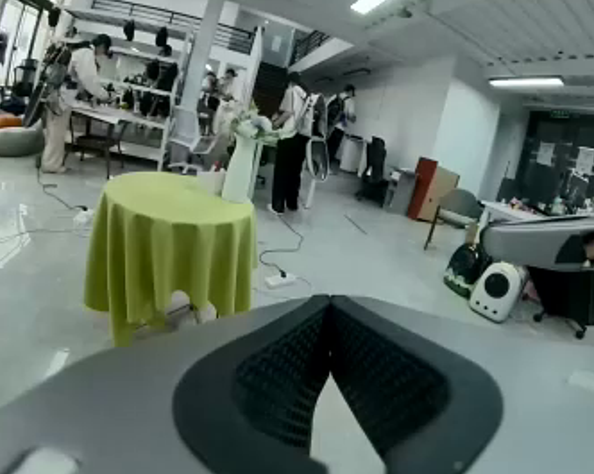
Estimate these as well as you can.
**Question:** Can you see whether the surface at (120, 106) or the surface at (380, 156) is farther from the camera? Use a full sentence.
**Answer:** As for the surface at (120, 106) and the surface at (380, 156), the farther away is the surface at (380, 156).

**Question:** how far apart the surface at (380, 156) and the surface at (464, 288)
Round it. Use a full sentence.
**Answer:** The straight-line distance between the surface at (380, 156) and the surface at (464, 288) is 2.6 m.

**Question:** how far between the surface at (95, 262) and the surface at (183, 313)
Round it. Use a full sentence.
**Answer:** Measured point to point, the surface at (95, 262) and the surface at (183, 313) are 0.6 m apart.

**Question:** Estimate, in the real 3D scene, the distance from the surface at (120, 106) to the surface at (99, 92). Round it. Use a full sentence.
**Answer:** The estimated distance from the surface at (99, 92) to the surface at (120, 106) is 0.6 m.

